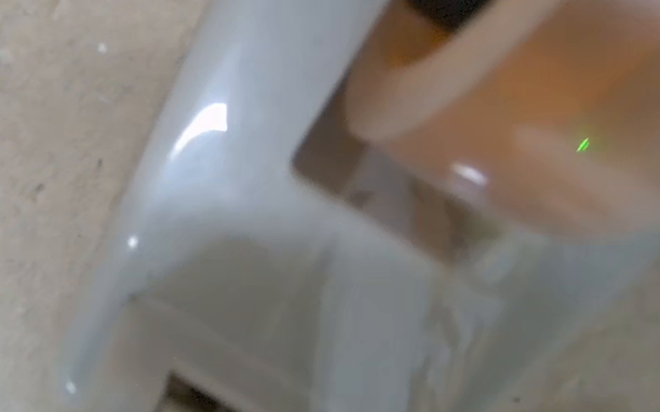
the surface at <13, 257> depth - 9cm.
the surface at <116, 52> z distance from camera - 9cm.
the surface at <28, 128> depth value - 8cm.
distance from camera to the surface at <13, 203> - 8cm.
